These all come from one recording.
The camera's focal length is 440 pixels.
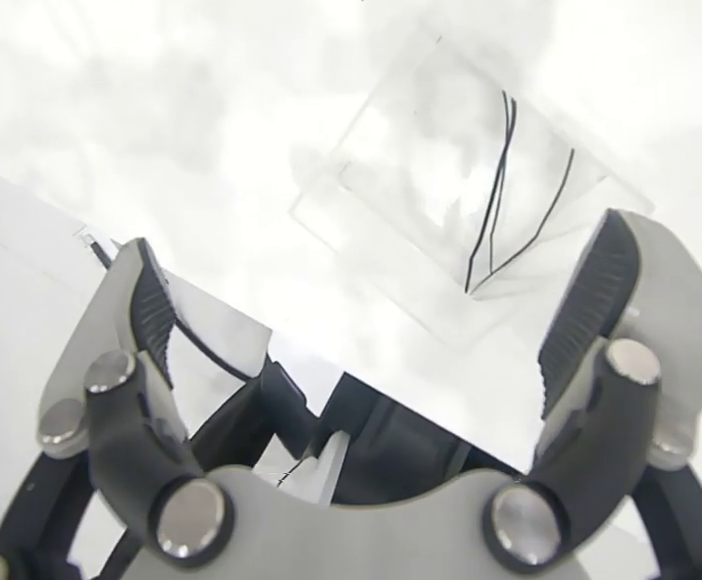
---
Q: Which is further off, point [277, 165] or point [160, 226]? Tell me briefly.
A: That would be point [160, 226].
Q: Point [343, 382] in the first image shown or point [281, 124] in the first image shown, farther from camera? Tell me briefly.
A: That would be point [343, 382] in the first image shown.
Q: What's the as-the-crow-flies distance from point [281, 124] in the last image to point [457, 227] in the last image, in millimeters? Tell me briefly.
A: Just about 96 mm.
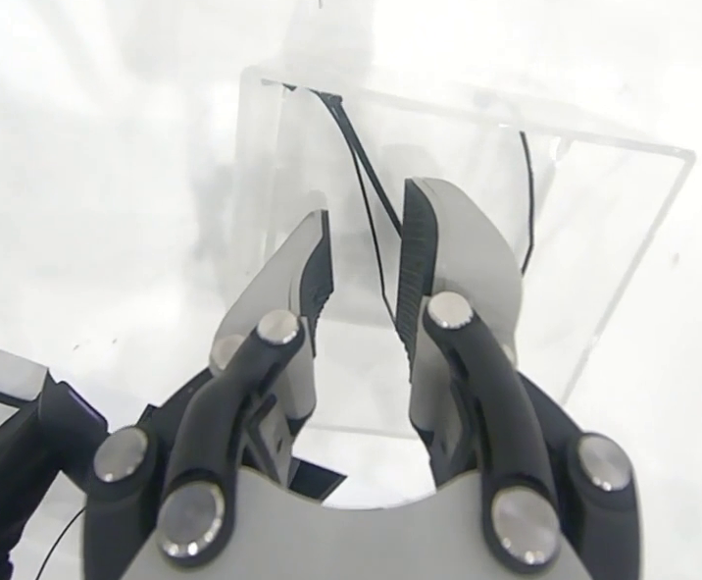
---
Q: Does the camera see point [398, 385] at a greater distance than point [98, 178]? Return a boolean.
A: true
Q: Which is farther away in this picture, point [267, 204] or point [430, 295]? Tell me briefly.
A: Looks like point [267, 204].
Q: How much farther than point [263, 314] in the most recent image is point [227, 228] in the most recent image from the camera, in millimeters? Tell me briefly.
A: By about 51 mm.
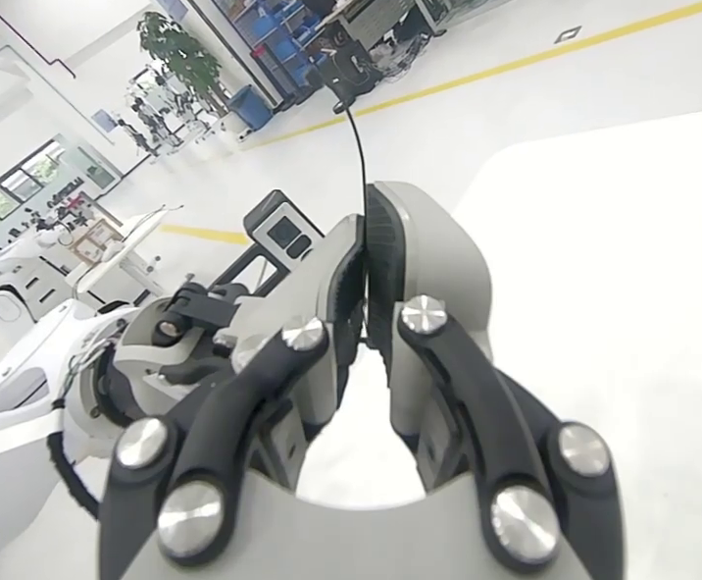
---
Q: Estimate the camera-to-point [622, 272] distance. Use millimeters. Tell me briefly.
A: Maybe 391 mm.
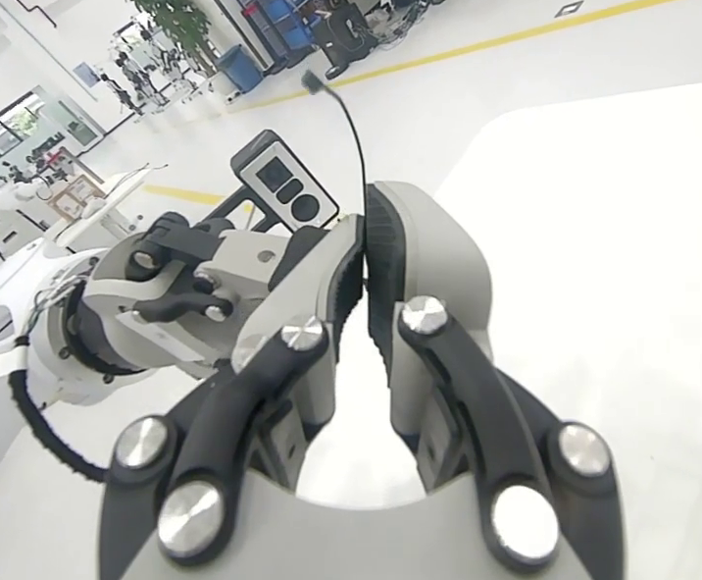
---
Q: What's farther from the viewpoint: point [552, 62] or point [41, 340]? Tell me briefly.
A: Point [552, 62] is the more distant one.
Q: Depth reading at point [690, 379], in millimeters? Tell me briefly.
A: Estimated at 292 mm.
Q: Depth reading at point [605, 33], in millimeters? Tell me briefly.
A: Depth: 1805 mm.
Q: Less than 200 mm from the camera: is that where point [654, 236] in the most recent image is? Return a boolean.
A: false
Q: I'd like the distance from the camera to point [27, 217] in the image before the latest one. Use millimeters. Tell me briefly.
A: Estimated at 5574 mm.
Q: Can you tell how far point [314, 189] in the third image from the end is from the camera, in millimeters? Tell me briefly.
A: 133 mm.
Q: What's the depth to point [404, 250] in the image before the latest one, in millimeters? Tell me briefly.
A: Depth: 96 mm.
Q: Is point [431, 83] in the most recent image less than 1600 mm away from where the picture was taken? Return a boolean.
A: false
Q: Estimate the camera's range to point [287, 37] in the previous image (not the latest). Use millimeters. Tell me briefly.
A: It's 4355 mm away.
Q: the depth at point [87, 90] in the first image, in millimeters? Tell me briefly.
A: About 231 mm.
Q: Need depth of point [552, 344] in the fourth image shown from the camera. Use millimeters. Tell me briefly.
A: 359 mm from the camera.
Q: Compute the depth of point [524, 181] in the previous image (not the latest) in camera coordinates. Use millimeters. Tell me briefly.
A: Its depth is about 558 mm.
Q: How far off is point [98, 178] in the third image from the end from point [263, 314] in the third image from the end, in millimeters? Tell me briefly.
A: Roughly 82 mm.
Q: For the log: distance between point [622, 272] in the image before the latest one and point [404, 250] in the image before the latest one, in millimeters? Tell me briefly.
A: Looks like 377 mm.
